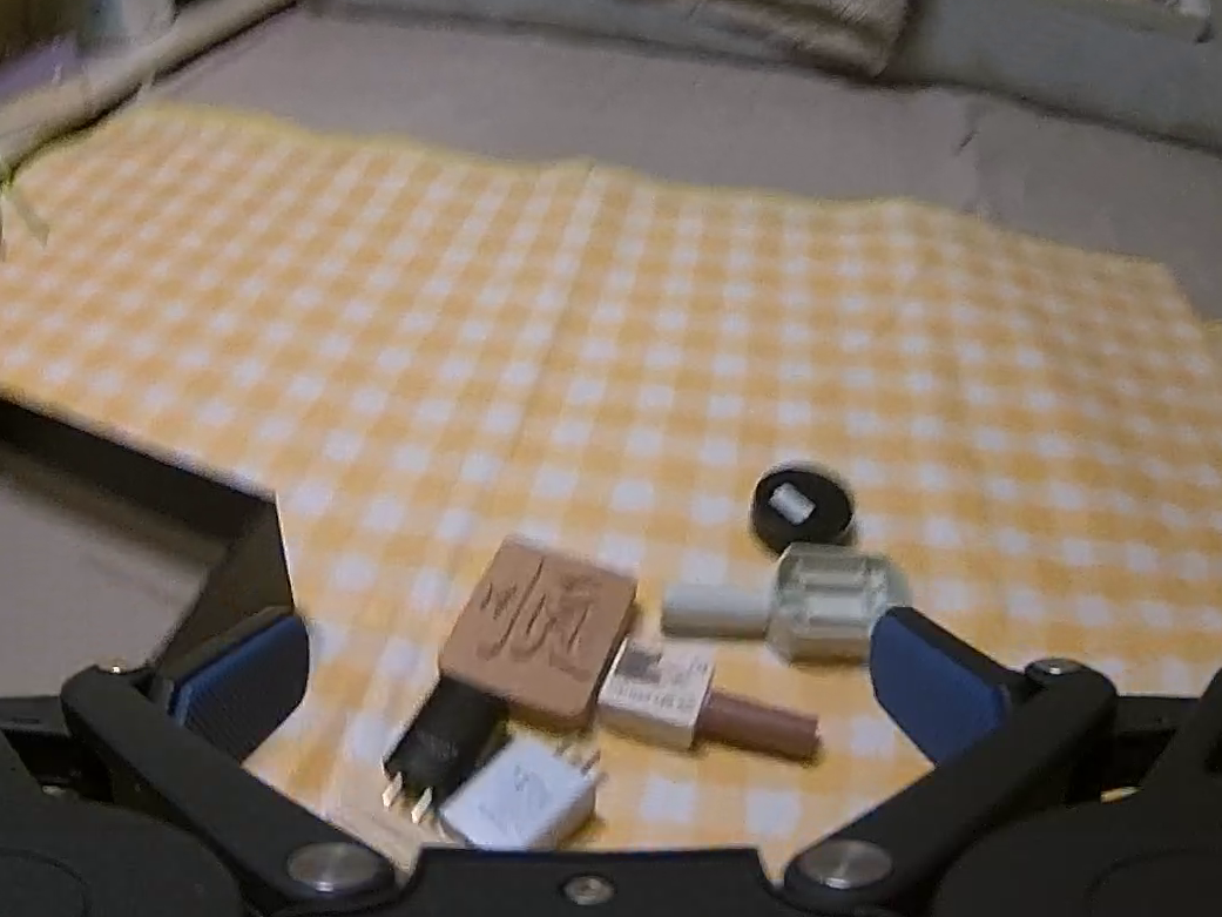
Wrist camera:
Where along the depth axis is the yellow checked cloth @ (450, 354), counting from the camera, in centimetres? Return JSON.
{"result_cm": 52.6}
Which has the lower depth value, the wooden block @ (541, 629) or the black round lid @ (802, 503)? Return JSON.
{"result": "wooden block"}
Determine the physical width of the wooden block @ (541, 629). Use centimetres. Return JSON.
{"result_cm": 6.5}
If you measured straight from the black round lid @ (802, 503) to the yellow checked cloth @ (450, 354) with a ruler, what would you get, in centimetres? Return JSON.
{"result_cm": 23.2}
